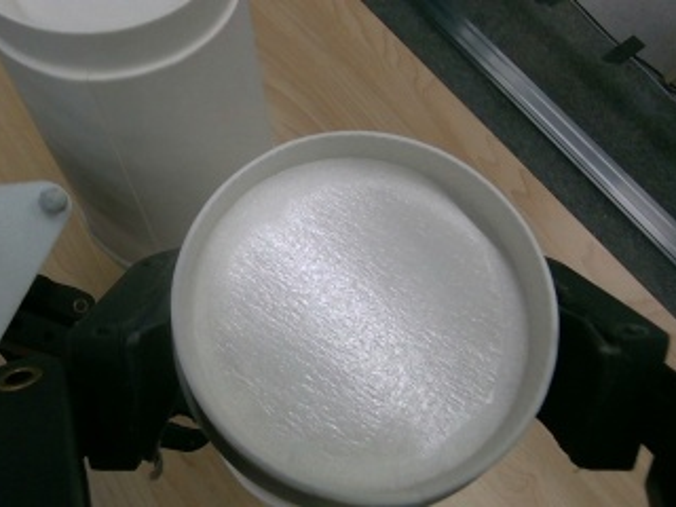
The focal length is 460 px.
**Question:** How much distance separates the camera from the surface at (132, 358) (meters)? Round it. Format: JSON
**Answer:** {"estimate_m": 0.07}

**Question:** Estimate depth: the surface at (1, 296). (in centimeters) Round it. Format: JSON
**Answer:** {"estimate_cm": 9}

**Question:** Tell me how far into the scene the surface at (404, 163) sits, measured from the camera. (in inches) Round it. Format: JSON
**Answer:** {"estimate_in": 3}

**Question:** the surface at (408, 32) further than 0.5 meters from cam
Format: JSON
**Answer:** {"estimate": true}

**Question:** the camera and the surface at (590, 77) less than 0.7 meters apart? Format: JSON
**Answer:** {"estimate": false}

